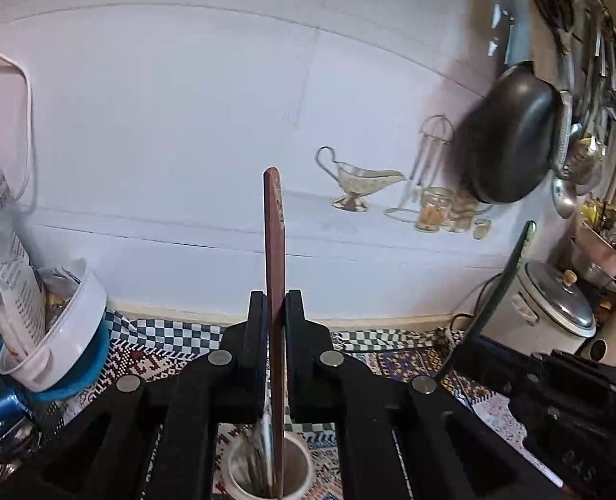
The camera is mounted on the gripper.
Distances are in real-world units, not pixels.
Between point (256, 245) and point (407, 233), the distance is 22.9 cm.
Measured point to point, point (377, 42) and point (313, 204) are 21.9 cm apart.
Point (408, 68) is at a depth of 29.9 cm.
